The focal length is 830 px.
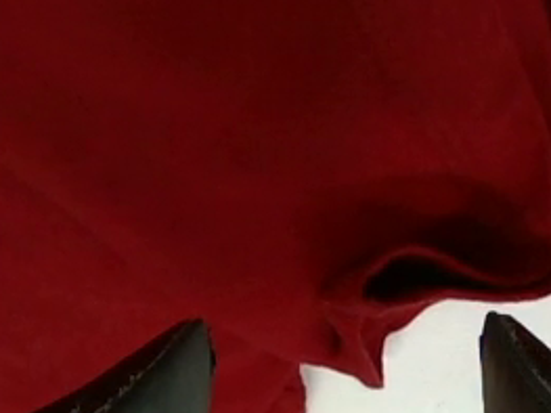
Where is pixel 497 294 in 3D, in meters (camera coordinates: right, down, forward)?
(0.051, 0.020, 0.186)

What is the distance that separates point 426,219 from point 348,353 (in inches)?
1.99

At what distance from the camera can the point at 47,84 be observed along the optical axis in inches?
6.29

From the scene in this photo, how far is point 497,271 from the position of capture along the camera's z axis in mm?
187

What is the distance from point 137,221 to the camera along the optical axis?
0.181 meters

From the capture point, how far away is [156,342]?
0.442 ft

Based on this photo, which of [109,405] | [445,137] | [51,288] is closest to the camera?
[109,405]

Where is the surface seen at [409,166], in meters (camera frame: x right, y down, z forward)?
(0.030, -0.009, 0.183)

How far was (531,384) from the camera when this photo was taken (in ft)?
0.346

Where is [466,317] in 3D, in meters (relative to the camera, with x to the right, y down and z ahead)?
(0.057, 0.033, 0.242)

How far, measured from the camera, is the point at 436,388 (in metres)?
0.262

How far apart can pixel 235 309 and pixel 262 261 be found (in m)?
0.015

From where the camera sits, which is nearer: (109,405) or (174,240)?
(109,405)

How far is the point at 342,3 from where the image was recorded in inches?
6.08

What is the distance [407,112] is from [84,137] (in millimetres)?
65

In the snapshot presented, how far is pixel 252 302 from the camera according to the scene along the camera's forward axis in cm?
19.8

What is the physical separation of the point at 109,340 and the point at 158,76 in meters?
0.084

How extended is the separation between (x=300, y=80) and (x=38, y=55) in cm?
4.9

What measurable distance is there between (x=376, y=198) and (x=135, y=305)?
0.218 ft

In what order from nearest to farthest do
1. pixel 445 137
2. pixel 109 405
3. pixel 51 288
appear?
pixel 109 405
pixel 445 137
pixel 51 288

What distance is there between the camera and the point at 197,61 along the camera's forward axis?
0.162 metres

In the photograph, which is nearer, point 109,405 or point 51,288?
point 109,405
